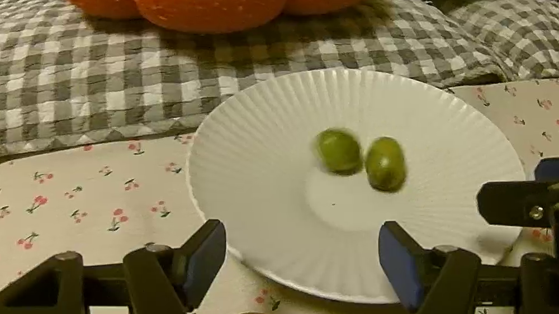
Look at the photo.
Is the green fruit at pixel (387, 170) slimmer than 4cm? Yes
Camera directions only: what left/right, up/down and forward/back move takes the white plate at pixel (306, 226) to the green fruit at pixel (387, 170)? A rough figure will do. 5cm right / 3cm up / 3cm forward
